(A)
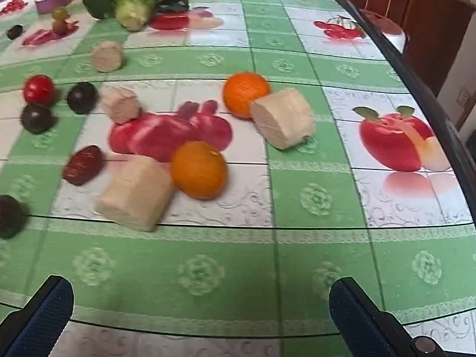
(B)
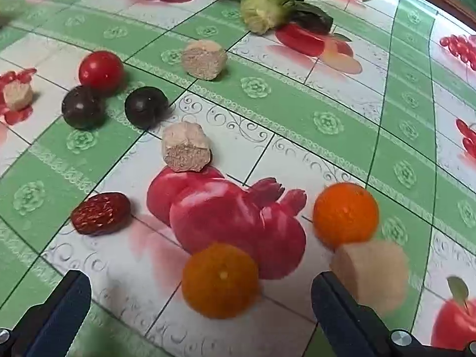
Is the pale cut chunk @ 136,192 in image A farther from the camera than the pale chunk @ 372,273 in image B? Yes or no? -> yes
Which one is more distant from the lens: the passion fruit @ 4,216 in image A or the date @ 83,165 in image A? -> date
